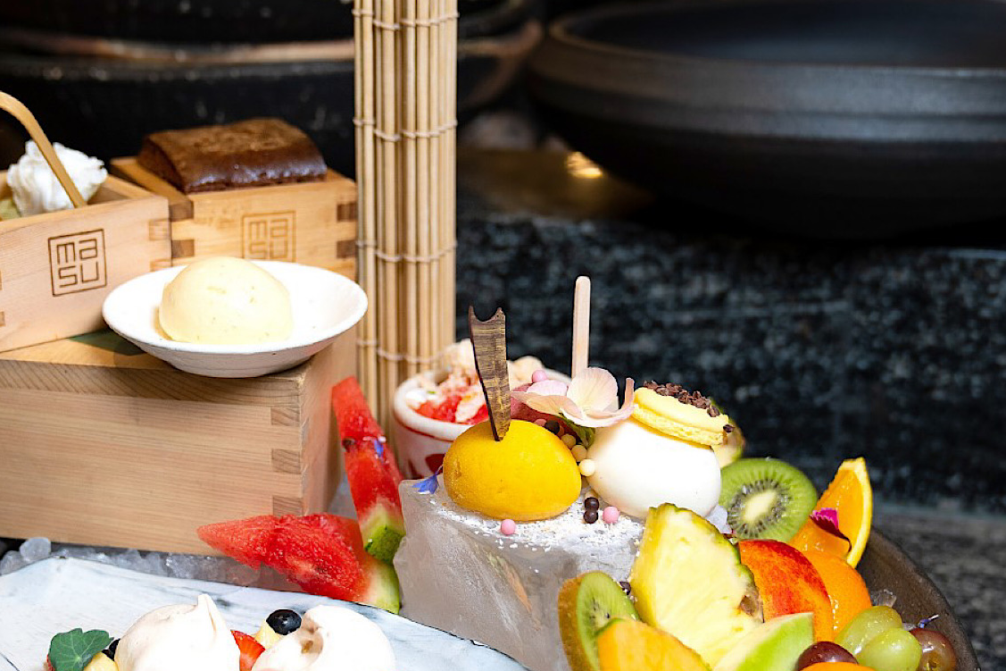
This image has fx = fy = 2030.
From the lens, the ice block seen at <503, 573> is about 29.5 inches away.
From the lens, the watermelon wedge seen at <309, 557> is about 31.3 inches away.
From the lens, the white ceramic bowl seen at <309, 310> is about 32.9 inches away.
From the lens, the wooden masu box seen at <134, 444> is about 32.2 inches away.
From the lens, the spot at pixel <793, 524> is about 32.0 inches away.
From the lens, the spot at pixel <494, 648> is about 29.9 inches away.
